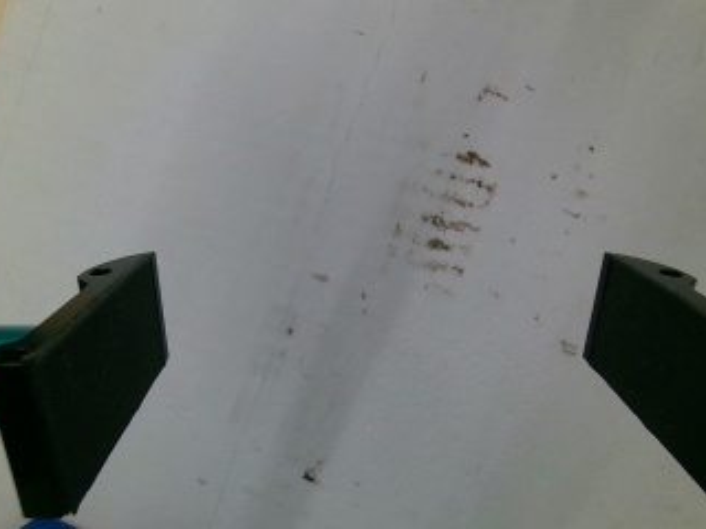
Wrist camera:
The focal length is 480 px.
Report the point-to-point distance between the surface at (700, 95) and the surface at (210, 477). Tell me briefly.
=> Straight line: 30.7 cm.
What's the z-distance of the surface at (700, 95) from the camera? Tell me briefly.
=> Around 23.0 cm.
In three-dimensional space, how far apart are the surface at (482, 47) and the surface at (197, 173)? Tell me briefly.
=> About 15.7 cm apart.
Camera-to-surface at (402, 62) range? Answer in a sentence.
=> The surface at (402, 62) sits about 24.1 cm away.
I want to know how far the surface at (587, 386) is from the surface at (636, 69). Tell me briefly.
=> Just about 15.4 cm.
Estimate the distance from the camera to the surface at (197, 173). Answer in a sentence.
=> I'd say 24.9 cm.
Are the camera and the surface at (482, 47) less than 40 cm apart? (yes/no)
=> yes
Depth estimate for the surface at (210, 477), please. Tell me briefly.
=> 25.1 cm, roughly.
